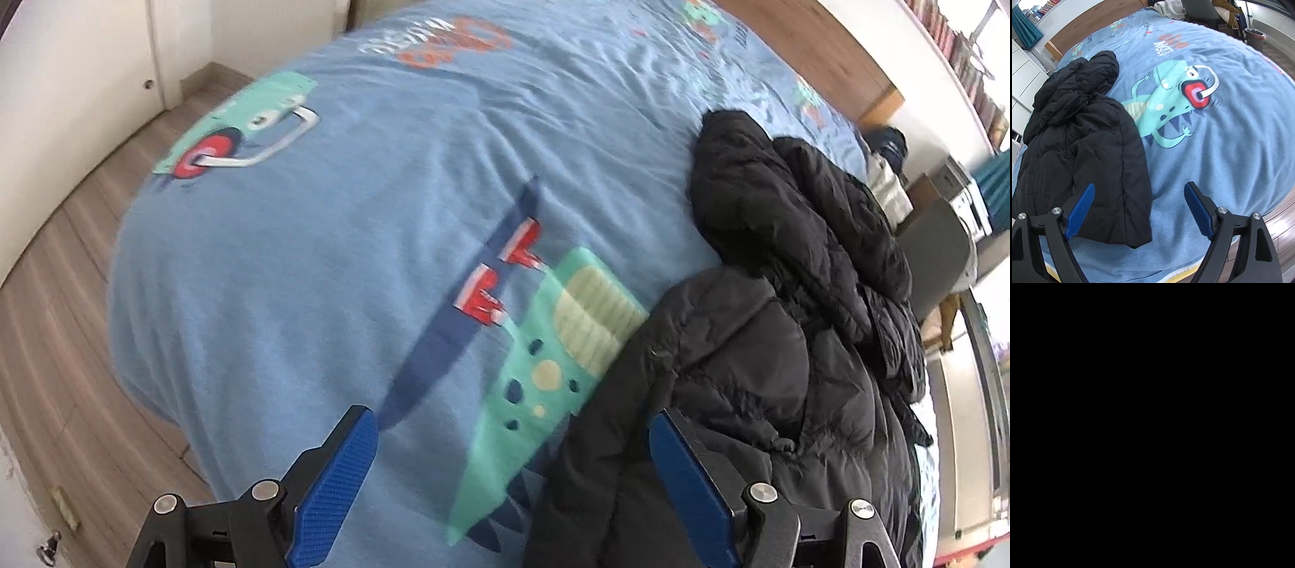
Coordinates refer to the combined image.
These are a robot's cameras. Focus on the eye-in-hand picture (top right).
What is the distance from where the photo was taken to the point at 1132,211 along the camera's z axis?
0.426ft

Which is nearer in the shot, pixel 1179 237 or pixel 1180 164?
pixel 1179 237

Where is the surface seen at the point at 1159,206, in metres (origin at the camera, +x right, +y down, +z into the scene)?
(0.011, 0.095, 0.180)

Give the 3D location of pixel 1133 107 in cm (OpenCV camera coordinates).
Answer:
(-4.2, -7.1, 27.4)

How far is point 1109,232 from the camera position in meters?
0.116

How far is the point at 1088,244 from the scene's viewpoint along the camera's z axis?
0.156 meters

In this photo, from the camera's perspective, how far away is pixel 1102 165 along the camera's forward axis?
16.2 cm

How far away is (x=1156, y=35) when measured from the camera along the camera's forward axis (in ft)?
1.608

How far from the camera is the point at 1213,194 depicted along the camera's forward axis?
0.158 m

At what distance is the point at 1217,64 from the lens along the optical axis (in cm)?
25.6

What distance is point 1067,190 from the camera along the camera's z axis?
184 millimetres

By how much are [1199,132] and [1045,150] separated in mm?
329

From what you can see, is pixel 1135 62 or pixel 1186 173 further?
pixel 1135 62

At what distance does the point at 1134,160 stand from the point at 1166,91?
0.161 meters

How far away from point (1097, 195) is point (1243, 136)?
21.8 centimetres

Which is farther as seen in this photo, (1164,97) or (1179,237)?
(1164,97)

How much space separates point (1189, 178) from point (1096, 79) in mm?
323
